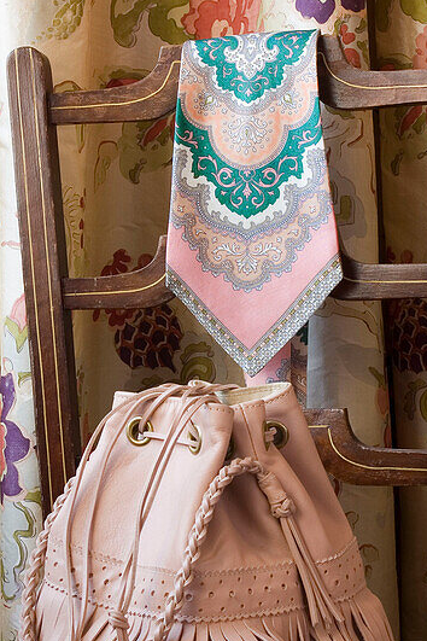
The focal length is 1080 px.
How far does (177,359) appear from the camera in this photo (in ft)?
3.46

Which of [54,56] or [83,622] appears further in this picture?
[54,56]

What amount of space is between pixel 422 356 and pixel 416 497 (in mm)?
132

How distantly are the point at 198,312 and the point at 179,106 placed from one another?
173 millimetres

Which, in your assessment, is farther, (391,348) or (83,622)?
(391,348)

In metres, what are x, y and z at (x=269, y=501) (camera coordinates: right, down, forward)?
(0.03, 0.11, 0.67)

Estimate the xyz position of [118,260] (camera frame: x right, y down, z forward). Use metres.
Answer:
(-0.09, -0.06, 1.06)

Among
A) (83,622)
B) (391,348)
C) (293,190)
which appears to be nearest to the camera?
(83,622)

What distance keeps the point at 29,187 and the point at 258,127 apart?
7.8 inches

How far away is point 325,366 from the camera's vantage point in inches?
37.7

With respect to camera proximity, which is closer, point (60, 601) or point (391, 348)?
point (60, 601)

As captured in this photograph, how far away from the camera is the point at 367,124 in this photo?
961 mm

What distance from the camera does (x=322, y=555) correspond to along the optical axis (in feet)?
2.20

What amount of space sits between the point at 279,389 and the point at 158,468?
119 mm

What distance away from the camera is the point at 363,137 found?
0.96m

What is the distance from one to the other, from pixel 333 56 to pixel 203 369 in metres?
0.33

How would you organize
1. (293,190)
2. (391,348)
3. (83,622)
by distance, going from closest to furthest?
(83,622) → (293,190) → (391,348)

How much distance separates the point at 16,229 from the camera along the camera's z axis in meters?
0.99

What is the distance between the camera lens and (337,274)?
0.84m

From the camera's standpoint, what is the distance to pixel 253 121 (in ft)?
2.88

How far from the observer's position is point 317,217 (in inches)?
33.5

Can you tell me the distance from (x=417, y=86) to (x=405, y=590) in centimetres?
47

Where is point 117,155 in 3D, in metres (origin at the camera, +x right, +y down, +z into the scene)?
(-0.10, -0.16, 1.08)
